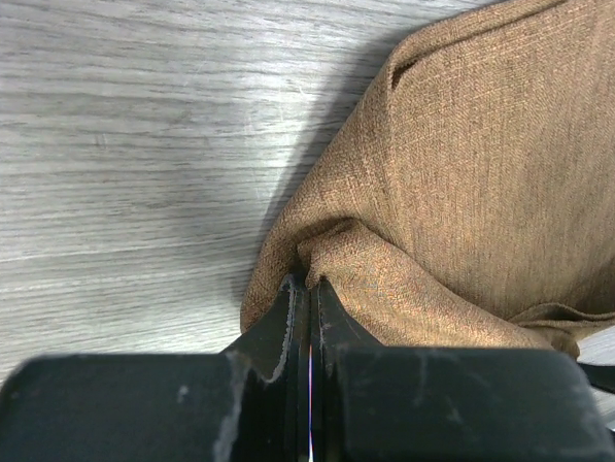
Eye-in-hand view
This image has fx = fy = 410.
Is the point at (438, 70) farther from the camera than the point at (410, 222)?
No
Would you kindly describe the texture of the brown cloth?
The brown cloth has a fine, visible woven texture.
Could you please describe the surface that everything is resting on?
It is a light grey surface with a wood-grain look.
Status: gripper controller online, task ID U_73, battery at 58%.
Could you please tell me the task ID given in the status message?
U_73
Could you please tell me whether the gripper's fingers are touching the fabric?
Yes, they are.
